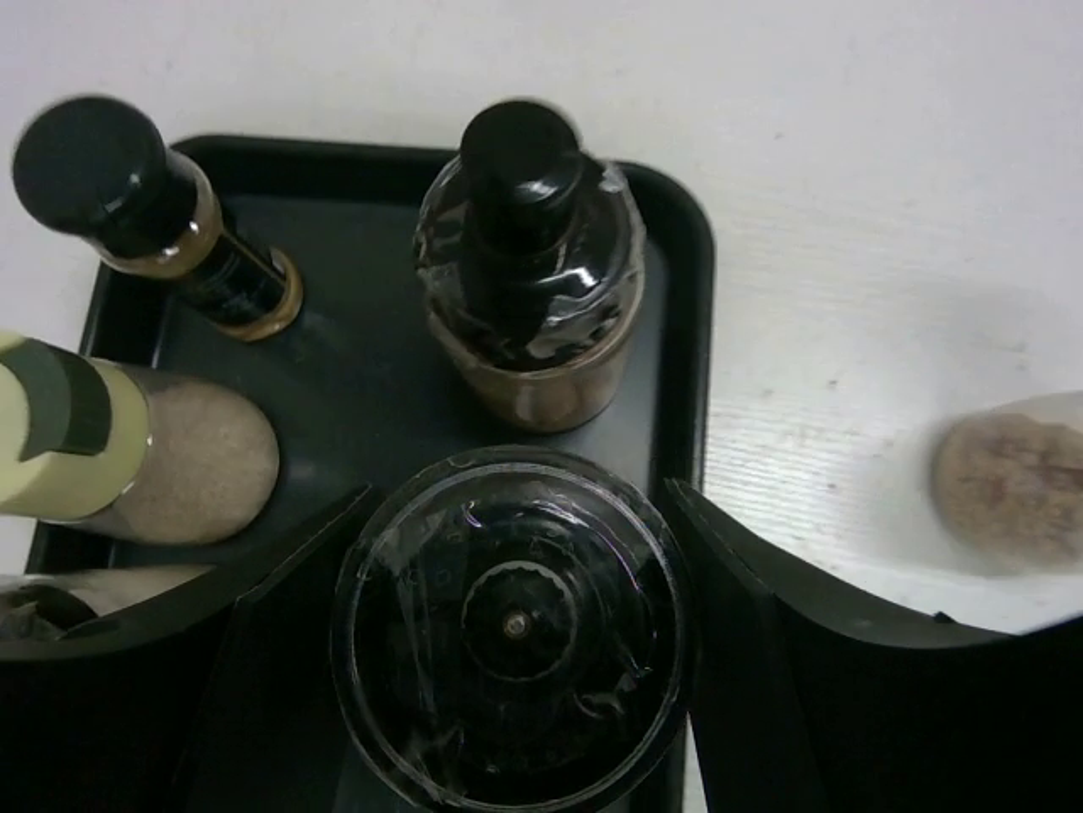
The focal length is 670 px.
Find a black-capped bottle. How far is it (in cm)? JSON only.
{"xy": [98, 178], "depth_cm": 17.5}
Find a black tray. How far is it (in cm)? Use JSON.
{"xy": [366, 405], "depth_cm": 26.9}
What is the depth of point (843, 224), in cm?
27.8
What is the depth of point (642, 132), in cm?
28.9
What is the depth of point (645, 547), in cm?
10.5
